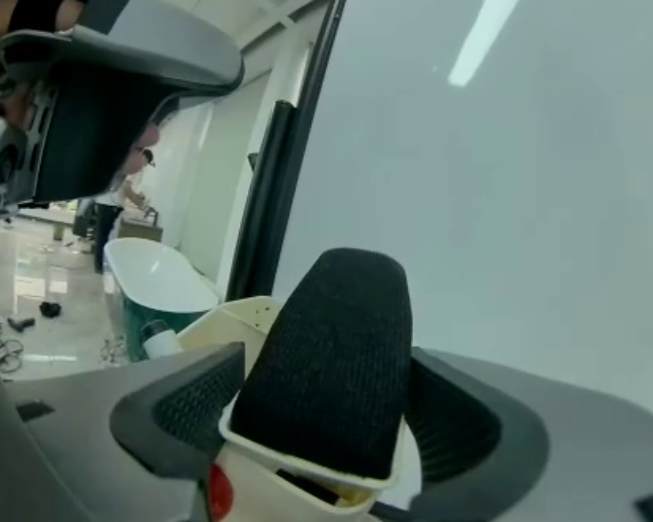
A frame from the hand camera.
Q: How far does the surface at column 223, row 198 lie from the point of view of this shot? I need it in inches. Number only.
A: 88.1
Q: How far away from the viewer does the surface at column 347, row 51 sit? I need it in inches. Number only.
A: 6.6
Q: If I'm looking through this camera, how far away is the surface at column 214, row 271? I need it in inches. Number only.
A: 90.5
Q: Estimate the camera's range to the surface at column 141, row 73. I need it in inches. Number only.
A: 2.5
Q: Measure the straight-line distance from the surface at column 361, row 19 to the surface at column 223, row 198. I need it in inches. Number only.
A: 93.5
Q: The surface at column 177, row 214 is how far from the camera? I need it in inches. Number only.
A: 112.7
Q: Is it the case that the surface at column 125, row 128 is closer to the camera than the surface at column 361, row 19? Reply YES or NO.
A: YES.
